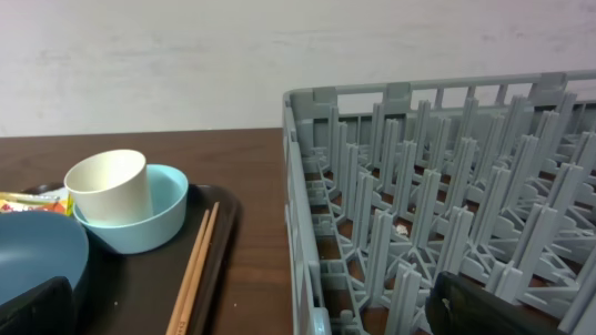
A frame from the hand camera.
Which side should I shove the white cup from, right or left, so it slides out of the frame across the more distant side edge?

left

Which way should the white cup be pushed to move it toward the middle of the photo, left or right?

right

